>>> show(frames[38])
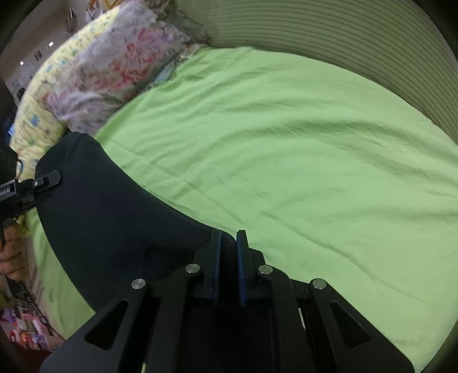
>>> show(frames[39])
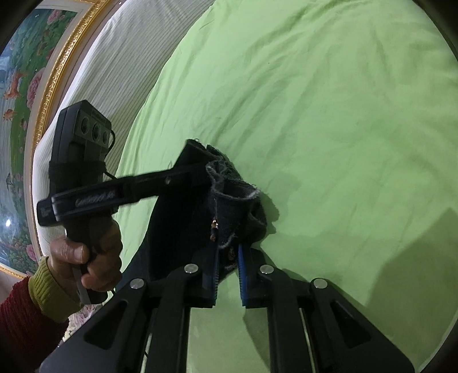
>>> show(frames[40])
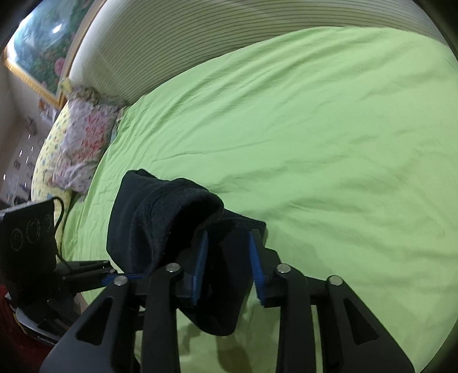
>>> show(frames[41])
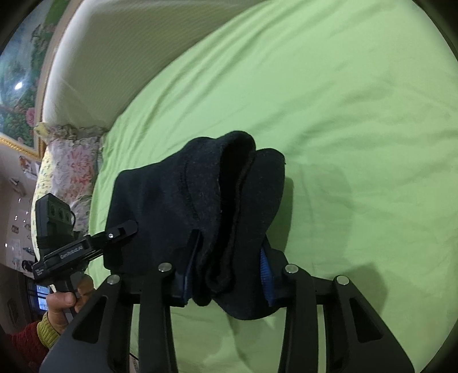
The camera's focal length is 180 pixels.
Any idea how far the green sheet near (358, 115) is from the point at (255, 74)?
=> about 152 millimeters
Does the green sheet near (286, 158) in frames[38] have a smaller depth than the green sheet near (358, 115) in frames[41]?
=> no
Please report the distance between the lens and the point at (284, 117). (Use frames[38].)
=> about 209 millimeters
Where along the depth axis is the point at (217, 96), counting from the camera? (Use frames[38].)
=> about 257 millimeters
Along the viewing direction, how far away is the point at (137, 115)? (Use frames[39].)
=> about 448 millimeters
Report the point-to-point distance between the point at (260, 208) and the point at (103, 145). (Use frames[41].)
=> about 618 millimeters
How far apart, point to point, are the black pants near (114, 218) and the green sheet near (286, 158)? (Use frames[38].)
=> about 190 millimeters
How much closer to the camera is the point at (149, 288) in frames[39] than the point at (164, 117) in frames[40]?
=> 279 millimeters
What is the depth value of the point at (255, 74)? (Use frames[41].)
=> about 205 millimeters
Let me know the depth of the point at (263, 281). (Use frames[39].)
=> about 78 millimeters
